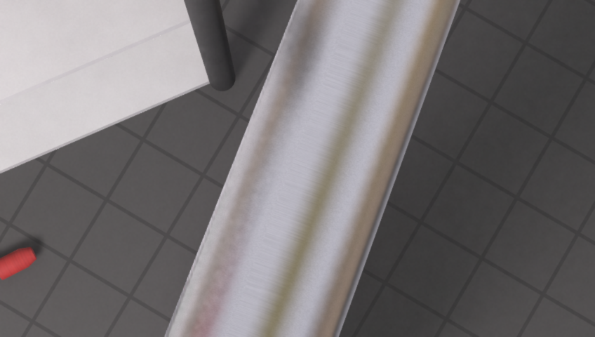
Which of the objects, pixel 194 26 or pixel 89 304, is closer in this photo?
pixel 194 26

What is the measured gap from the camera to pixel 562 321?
1024 mm

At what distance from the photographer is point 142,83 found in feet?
3.38

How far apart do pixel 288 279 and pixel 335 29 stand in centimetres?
11.2

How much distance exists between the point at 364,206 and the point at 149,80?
1.256ft

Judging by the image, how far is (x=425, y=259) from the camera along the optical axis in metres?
1.03

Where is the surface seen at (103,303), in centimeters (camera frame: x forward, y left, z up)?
(102.4, 12.3, -8.6)

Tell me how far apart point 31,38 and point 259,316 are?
0.26 meters

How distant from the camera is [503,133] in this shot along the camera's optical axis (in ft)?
3.40

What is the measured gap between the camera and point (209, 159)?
3.394 feet

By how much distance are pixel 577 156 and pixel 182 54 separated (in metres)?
0.26

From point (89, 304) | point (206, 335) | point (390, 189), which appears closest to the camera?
point (206, 335)

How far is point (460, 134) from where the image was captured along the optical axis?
1.04 m

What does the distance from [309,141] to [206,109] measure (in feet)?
1.23

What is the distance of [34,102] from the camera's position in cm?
102.9

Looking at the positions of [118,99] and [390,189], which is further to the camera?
[118,99]

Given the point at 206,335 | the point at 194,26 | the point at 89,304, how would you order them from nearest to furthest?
the point at 206,335
the point at 194,26
the point at 89,304

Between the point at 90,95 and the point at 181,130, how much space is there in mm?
63

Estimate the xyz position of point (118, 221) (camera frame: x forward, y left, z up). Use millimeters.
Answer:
(1030, 114, -34)

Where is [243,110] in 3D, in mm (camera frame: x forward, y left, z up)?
(1038, 35, 37)

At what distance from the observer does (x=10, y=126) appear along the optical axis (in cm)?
102.7

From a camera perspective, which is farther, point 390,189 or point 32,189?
point 32,189

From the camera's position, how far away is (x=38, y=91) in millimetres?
1030
